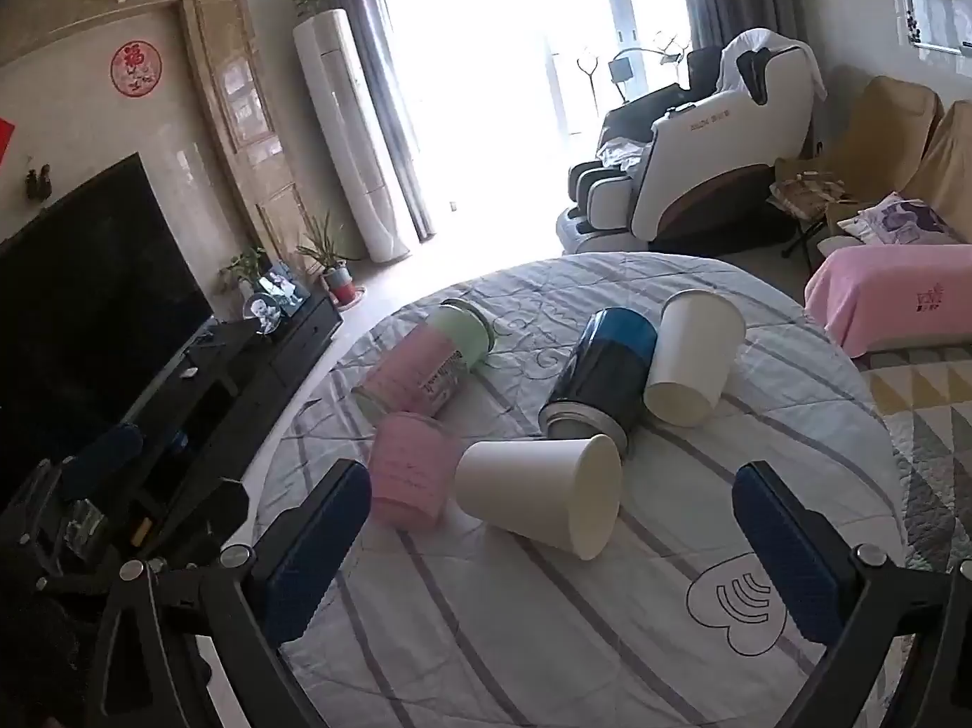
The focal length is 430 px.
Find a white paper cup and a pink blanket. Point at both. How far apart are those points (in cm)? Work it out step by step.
White paper cup: pixel (555, 493), depth ≈ 21.1 cm
Pink blanket: pixel (871, 297), depth ≈ 64.8 cm
Offset in the image plane ≈ 62.5 cm
Depth offset = 64.8 − 21.1 = 43.7 cm
Total distance = √(offset in the image plane² + depth offset²) = √(62.5² + 43.7²) = 76.3 cm
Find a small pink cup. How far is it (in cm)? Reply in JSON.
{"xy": [415, 455], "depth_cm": 27.1}
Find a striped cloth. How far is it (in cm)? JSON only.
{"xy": [457, 648], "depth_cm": 20.2}
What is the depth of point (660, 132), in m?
1.465
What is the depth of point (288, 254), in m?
2.022
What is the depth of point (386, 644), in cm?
20.6
